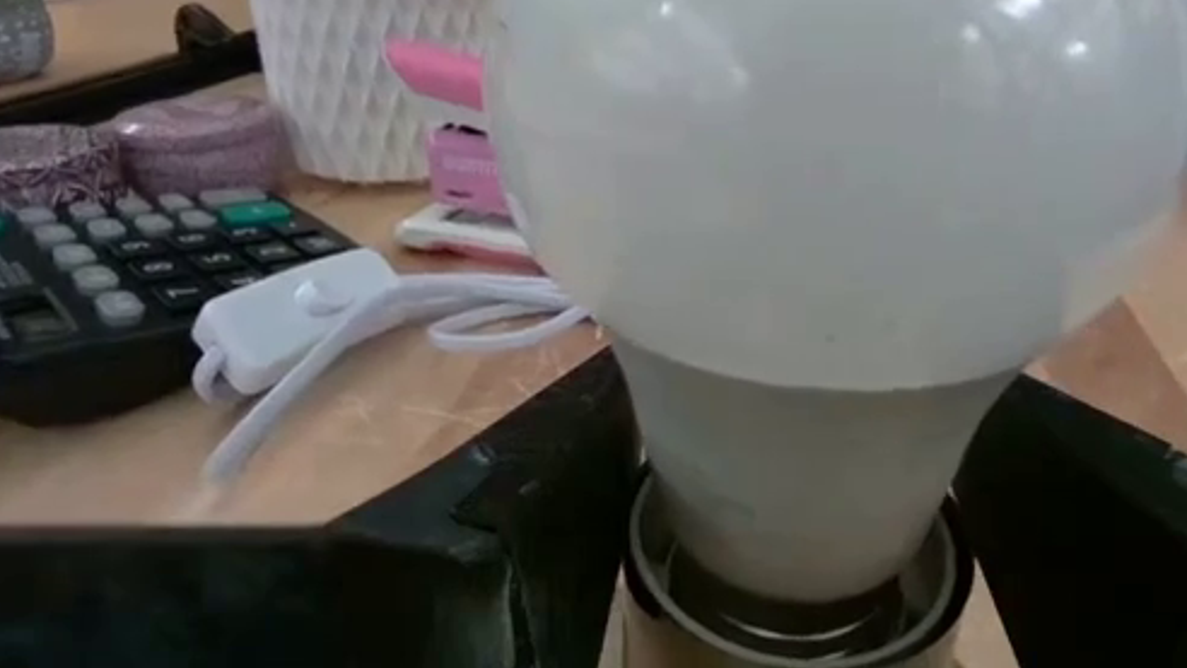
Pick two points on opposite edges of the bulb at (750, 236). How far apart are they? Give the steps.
Real size ≈ 4.7 cm
Opposite edges: (527, 236), (1152, 236)
Size in pixels = 1152 - 527 = 625 px
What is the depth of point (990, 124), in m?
0.047
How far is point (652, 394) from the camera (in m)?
0.068
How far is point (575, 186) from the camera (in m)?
0.057
